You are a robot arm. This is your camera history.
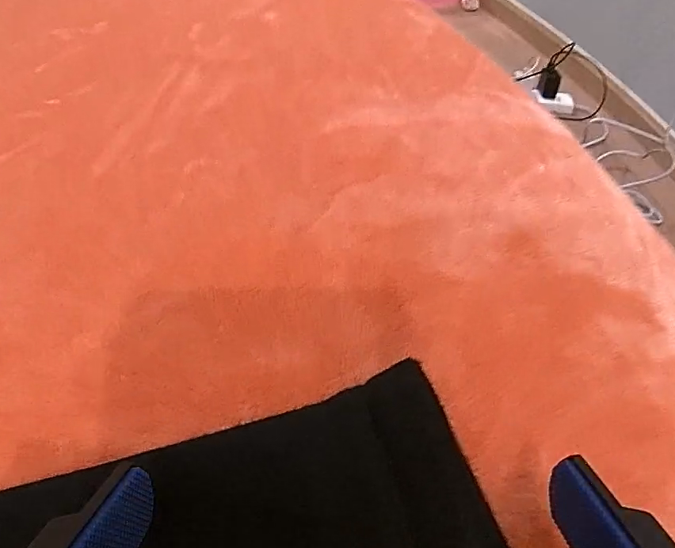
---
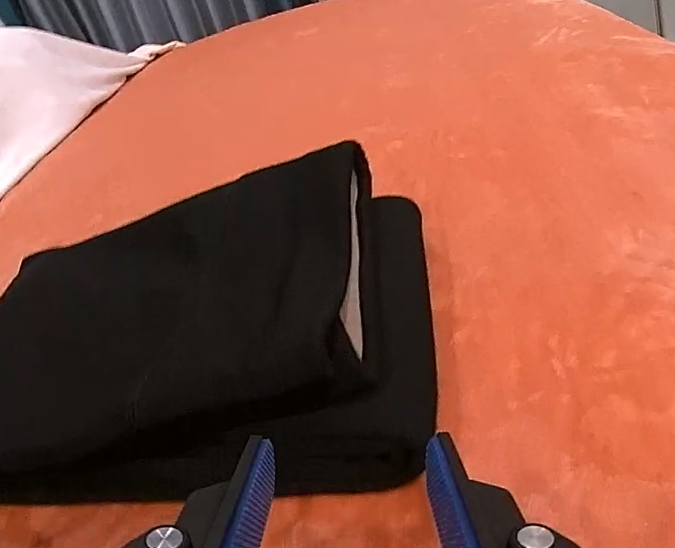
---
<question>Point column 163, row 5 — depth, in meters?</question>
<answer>1.871 m</answer>
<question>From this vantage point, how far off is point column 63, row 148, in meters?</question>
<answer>0.889 m</answer>
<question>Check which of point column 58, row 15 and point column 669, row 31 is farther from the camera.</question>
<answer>point column 58, row 15</answer>
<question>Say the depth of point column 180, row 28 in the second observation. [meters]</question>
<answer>1.941 m</answer>
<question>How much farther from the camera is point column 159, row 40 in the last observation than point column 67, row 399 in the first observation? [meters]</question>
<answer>1.831 m</answer>
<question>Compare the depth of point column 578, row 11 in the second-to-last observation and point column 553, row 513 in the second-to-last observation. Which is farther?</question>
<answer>point column 578, row 11 in the second-to-last observation</answer>
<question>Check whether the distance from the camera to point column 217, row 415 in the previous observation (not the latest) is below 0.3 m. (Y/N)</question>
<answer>Y</answer>
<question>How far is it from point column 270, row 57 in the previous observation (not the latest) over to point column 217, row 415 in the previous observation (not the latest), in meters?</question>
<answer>0.197 m</answer>
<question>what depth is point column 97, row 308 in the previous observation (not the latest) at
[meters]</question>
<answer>0.158 m</answer>
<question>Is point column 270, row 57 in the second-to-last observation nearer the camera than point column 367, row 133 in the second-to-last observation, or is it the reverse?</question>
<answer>point column 367, row 133 in the second-to-last observation</answer>
